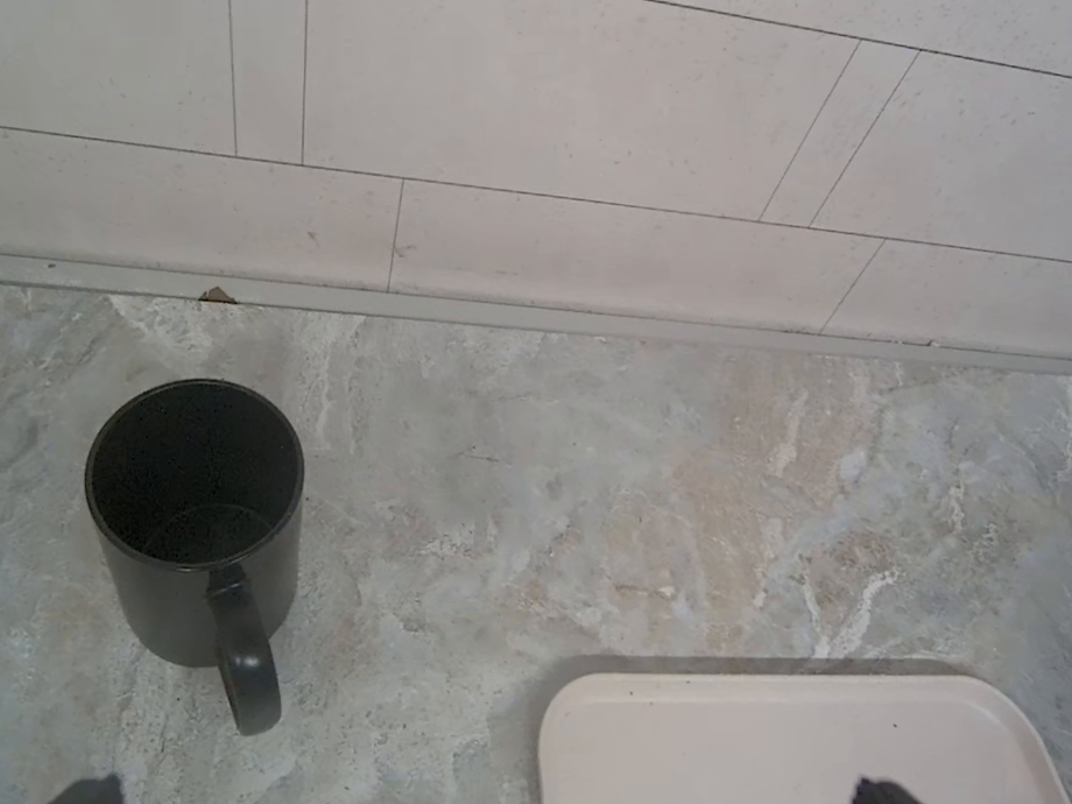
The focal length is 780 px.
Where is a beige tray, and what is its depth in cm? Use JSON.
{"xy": [703, 774], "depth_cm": 36.8}
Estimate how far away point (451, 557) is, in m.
0.410
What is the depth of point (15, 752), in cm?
32.0
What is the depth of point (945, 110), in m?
0.465
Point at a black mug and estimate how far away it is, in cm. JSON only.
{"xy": [198, 453], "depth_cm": 35.3}
